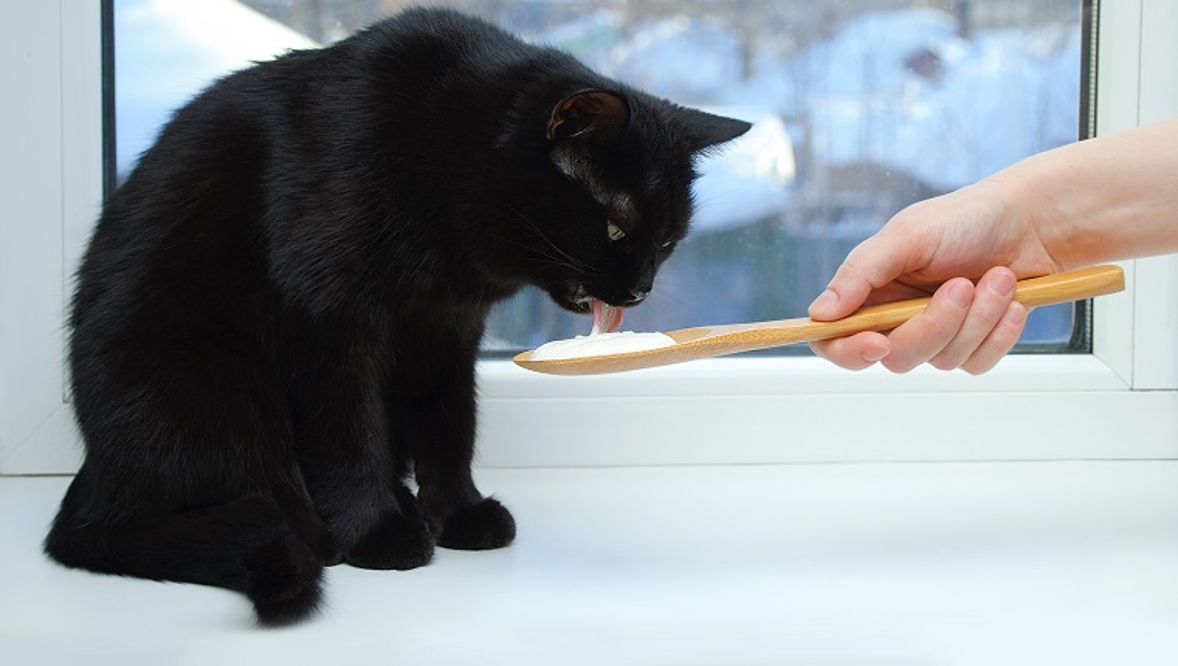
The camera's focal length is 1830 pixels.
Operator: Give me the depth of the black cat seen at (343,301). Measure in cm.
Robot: roughly 90.8 centimetres
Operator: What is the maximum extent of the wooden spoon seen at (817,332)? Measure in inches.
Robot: roughly 11.5 inches
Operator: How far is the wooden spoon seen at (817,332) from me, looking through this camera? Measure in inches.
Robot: roughly 34.7 inches
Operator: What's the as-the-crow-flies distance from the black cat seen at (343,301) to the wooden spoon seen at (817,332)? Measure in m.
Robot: roughly 0.234 metres
